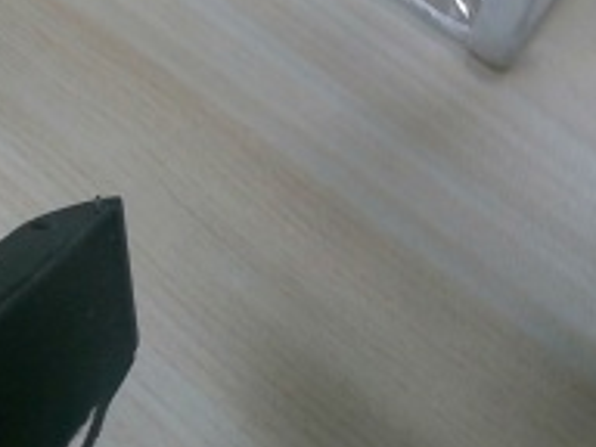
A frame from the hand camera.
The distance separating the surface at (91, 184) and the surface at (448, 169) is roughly 7.4 centimetres.
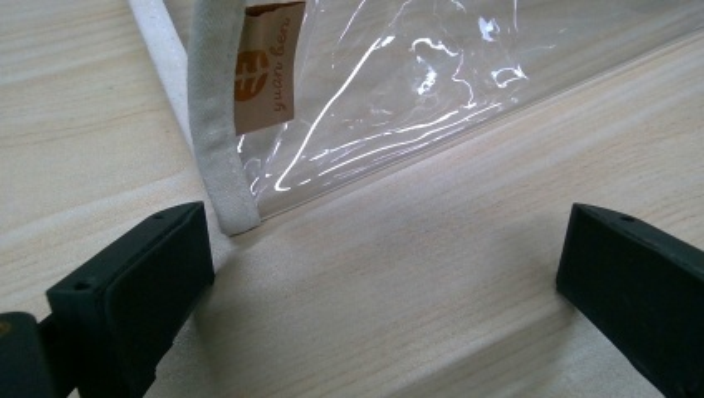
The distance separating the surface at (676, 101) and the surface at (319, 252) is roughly 13.6 centimetres.
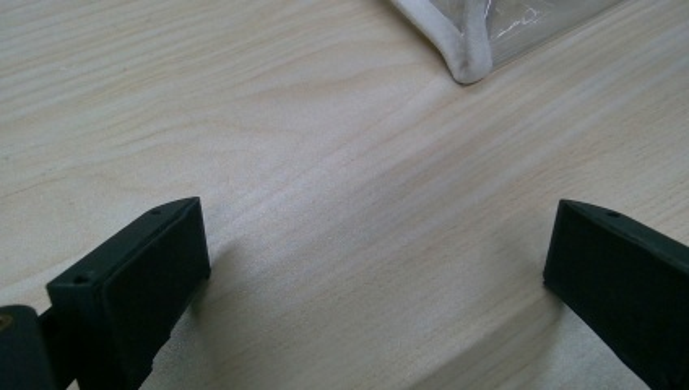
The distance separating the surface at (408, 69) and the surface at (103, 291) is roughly 11.9 centimetres.
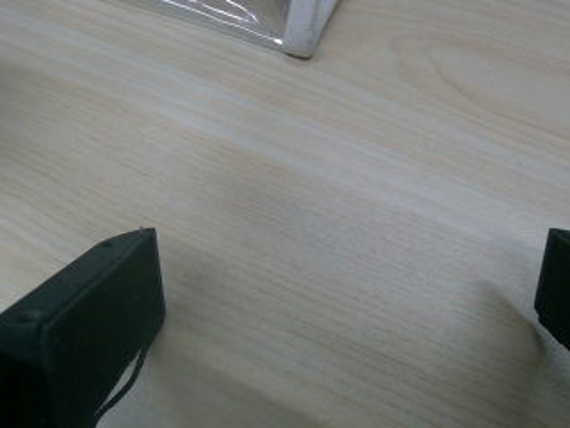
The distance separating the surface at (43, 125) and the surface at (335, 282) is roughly 10.6 centimetres.
